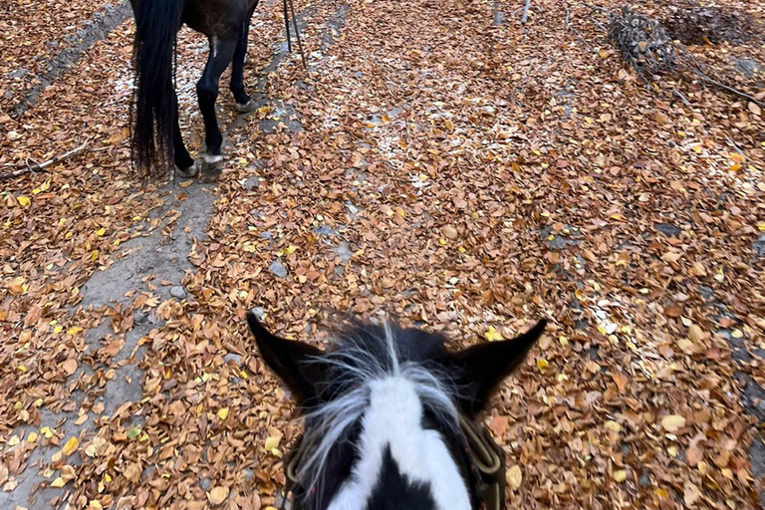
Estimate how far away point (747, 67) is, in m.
5.426
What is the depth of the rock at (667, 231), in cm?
379.2
